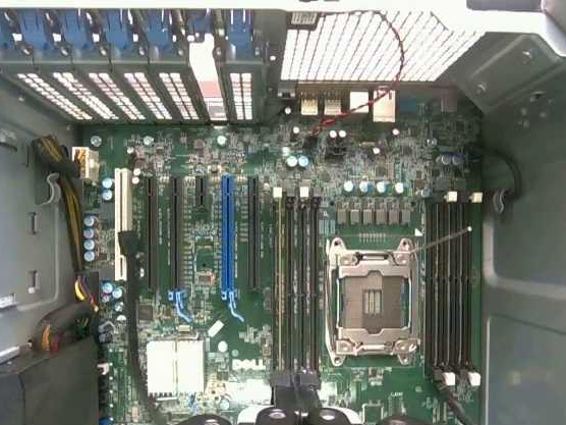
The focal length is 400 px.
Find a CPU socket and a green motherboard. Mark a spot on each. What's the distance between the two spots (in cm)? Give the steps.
CPU socket: pixel (370, 284), depth: about 32.2 cm
Green motherboard: pixel (241, 211), depth: about 32.2 cm
Difference in the image plane: about 11.9 cm
Depth difference = 32.2 - 32.2 = 0.0 cm
Straight-line distance = sqrt(difference in the image plane^2 + depth difference^2) = sqrt(11.9^2 + 0.0^2) = 11.9 cm
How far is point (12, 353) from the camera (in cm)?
23.1
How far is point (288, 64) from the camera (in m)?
0.261
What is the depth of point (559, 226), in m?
0.250
